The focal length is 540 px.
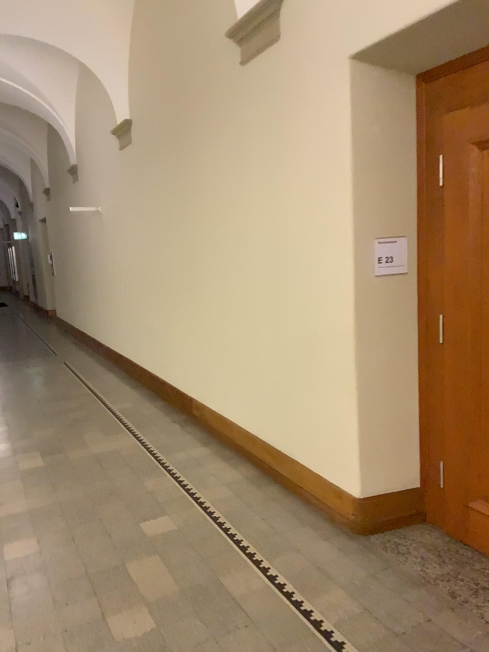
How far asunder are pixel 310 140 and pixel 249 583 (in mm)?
2497

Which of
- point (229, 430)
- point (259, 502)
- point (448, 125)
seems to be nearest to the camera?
point (448, 125)

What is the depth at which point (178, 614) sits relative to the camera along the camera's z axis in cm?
259

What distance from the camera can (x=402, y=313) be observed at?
10.4 feet

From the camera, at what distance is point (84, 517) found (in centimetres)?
356

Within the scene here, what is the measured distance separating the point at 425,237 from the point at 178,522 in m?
2.31

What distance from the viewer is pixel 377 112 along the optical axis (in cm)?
296

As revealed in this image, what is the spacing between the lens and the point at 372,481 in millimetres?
3207

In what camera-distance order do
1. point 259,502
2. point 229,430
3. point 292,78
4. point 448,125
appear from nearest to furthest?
point 448,125 → point 292,78 → point 259,502 → point 229,430

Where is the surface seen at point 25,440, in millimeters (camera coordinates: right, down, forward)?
(-1981, 1107, 4906)

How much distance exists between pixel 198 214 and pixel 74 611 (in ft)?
10.6

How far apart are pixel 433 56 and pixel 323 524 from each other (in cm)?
270

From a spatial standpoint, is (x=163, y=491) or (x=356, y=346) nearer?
(x=356, y=346)

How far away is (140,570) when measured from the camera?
9.68 ft

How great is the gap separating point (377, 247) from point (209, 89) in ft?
7.44

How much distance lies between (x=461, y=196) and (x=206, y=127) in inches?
96.3

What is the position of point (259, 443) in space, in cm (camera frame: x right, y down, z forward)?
(13, 97, 422)

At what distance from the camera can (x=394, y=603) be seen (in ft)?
8.47

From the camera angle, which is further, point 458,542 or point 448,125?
point 458,542

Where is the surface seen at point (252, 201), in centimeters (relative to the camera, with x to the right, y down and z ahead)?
(6, -86, 395)

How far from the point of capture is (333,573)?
284 cm

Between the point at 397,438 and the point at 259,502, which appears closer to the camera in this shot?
the point at 397,438

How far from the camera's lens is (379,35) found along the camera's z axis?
258 cm
